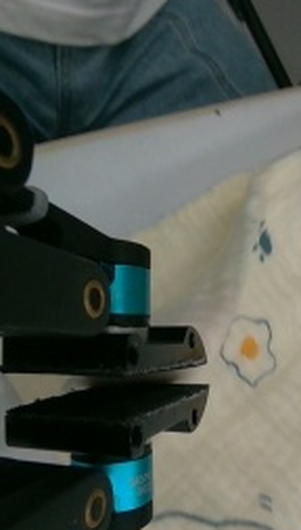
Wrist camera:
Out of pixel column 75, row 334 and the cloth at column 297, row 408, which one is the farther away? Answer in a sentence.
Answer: In this photo, of pixel column 75, row 334 and the cloth at column 297, row 408, the more distant one is the cloth at column 297, row 408.
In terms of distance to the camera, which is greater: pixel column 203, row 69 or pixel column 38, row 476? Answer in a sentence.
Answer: Checking pixel column 203, row 69 against pixel column 38, row 476, the farther from the camera turns out to be pixel column 203, row 69.
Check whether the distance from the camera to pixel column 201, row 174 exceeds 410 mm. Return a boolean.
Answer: false
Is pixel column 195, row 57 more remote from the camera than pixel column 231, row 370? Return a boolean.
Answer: true
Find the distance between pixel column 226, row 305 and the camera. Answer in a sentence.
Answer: The distance between the camera and pixel column 226, row 305 comes out to 161 mm.
